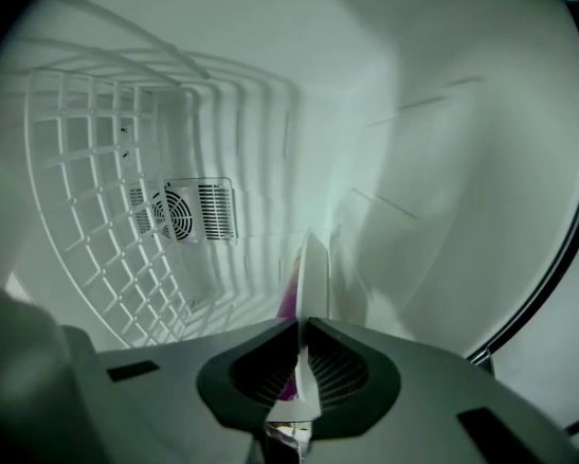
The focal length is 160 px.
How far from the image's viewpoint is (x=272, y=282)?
28.8 centimetres

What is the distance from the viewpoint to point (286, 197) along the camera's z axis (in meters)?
0.219

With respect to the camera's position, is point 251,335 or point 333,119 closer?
point 251,335

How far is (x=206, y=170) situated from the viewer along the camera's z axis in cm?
20.3

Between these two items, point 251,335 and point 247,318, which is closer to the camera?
point 251,335

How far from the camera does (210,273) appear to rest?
281mm

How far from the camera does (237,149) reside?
0.192 metres

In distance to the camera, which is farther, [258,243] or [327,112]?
[258,243]

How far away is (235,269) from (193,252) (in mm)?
80

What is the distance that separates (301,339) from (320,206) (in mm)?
171

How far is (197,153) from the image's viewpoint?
19.2 cm

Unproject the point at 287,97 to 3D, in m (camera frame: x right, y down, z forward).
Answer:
(-0.006, -0.158, 0.161)

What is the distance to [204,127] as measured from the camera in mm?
177

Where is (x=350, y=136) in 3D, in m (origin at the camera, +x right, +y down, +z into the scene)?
(0.066, -0.108, 0.157)

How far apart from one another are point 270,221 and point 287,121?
0.136 m

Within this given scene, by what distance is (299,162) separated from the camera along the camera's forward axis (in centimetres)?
19.7

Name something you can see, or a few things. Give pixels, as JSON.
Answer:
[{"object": "wire shelf", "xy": [95, 208]}]

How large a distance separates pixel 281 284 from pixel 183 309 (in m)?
0.182
